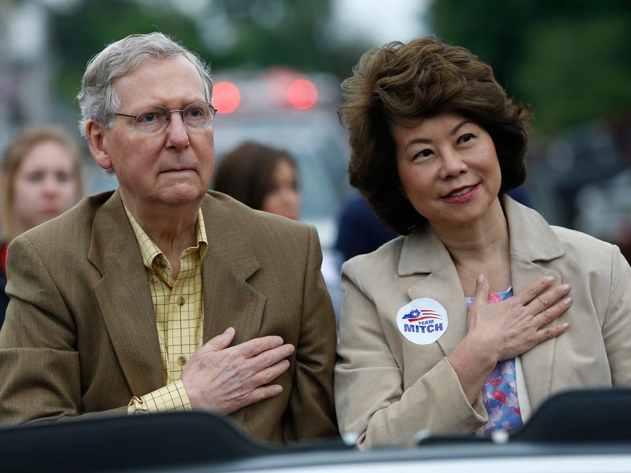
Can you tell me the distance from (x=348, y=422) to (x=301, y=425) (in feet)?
0.60

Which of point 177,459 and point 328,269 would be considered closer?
point 177,459

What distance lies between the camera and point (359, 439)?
308cm

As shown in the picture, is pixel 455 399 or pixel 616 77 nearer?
pixel 455 399

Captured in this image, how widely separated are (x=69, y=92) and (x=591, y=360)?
3744 cm

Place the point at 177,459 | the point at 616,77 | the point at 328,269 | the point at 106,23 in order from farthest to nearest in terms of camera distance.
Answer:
the point at 106,23 → the point at 616,77 → the point at 328,269 → the point at 177,459

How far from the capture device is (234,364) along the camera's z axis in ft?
10.1

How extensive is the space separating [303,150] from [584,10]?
76.8 feet

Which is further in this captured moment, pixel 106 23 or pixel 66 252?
pixel 106 23

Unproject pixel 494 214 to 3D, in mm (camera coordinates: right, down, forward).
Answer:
(605, -74, 3383)

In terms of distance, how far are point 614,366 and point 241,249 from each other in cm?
125

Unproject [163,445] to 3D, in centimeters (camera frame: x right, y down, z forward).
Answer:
(-29, 39, 189)

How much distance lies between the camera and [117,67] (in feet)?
10.4

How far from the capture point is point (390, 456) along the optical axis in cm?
178

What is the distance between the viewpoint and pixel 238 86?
9.88m

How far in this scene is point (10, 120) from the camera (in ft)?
97.4

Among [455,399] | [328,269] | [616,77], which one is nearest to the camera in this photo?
[455,399]

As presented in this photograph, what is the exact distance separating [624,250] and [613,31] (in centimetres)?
2073

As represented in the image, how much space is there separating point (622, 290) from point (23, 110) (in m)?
26.3

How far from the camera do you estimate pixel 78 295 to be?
3098 mm

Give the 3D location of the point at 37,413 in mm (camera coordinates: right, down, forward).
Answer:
(-821, 522, 2951)

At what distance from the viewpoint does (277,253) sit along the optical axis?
3.37m

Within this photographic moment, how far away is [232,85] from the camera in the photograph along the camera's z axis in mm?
9859
